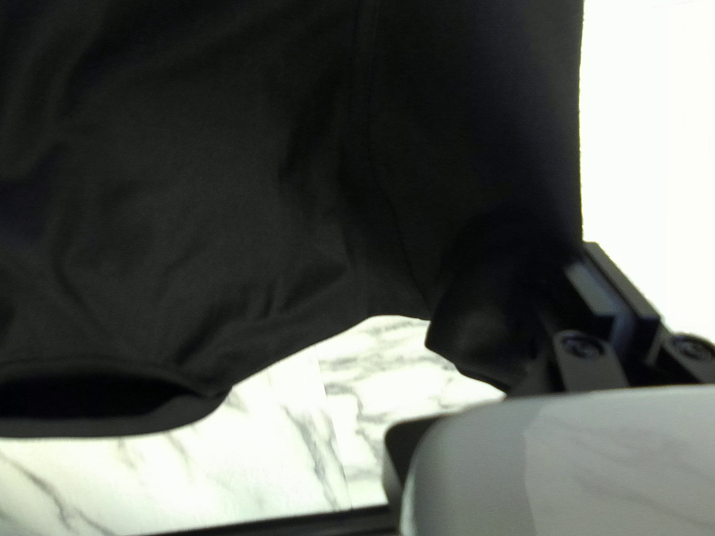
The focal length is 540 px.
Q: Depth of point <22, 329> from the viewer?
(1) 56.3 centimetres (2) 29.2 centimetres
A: 2
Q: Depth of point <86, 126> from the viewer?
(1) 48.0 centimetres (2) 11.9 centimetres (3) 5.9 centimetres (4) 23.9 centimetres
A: 4
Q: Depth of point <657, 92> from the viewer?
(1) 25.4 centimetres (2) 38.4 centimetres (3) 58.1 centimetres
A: 1
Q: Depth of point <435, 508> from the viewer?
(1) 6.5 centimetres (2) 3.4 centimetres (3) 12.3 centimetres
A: 1
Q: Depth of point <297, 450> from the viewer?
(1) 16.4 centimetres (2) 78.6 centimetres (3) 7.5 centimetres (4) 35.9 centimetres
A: 4
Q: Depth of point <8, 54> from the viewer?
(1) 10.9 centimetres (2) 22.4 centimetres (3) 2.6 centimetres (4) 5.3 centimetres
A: 2
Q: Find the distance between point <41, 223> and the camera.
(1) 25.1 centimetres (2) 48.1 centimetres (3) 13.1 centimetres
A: 1
